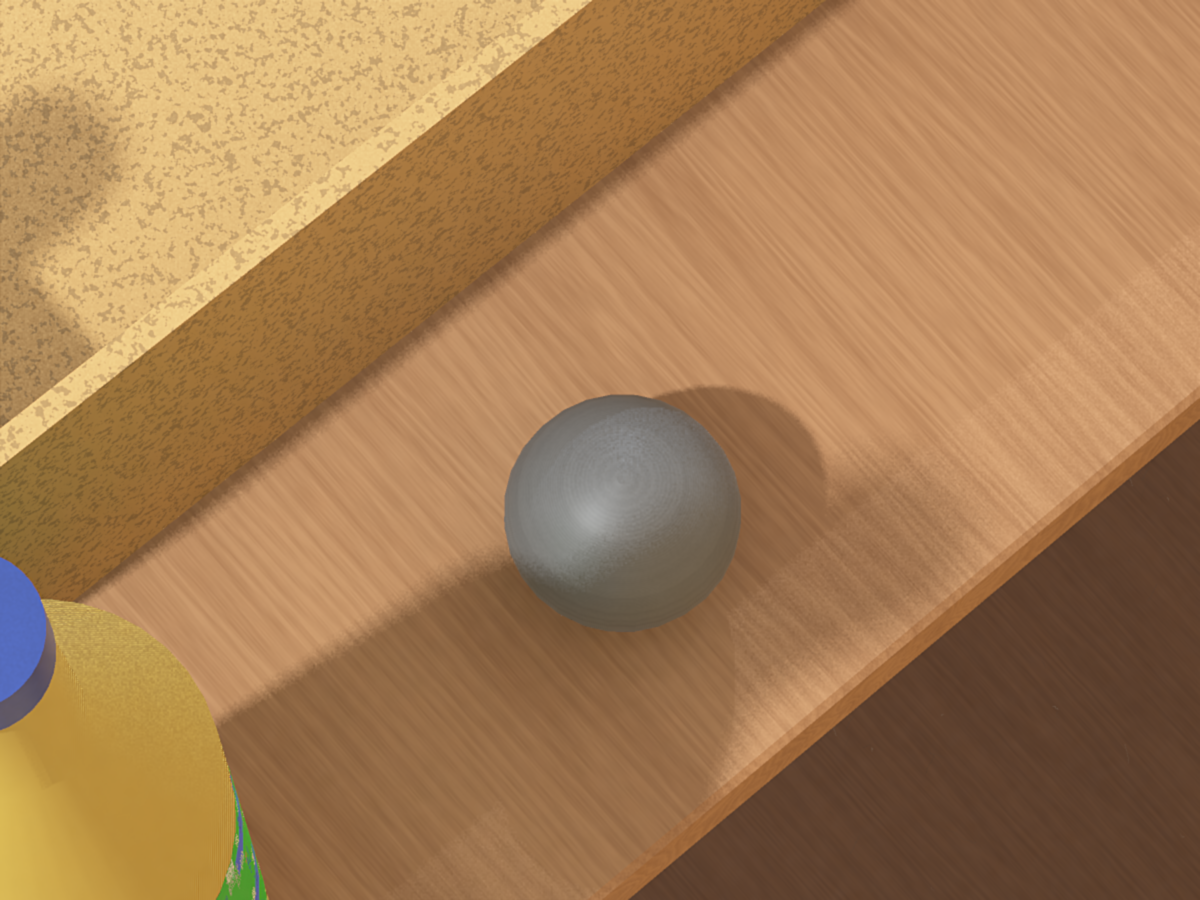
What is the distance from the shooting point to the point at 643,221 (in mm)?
1188

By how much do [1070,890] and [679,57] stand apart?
0.699m

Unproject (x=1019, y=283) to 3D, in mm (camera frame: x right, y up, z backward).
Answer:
(104, 41, -1184)

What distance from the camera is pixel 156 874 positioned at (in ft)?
3.079

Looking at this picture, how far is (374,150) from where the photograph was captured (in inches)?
41.95

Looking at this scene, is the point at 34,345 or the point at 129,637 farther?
the point at 34,345

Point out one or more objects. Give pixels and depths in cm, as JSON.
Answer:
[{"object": "ball", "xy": [622, 513], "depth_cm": 110.7}]

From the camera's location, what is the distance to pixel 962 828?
1794mm

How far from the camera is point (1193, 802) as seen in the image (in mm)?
1797

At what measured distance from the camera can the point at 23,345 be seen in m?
1.175

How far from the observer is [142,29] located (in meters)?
1.200

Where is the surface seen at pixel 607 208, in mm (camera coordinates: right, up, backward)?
(2, 60, -1189)

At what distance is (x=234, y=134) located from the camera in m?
1.192

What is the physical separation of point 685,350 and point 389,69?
4.11 inches

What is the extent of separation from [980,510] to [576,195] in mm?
128

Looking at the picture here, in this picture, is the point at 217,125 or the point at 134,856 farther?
the point at 217,125

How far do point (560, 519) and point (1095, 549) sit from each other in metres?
0.742
